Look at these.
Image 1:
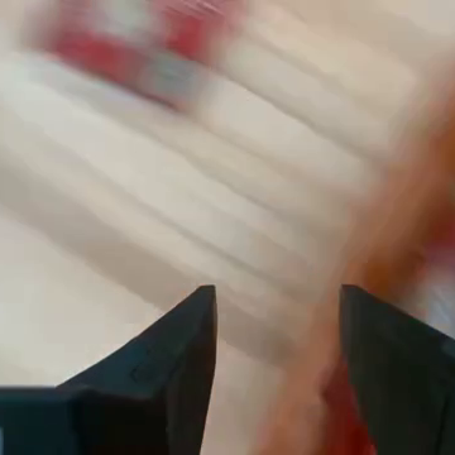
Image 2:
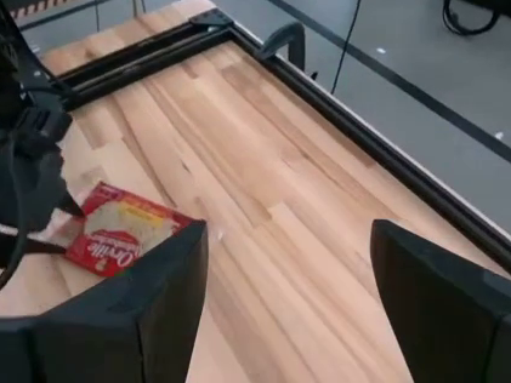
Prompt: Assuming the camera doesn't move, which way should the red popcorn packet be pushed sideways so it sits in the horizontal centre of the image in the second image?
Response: right

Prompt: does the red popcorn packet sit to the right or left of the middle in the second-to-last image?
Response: left

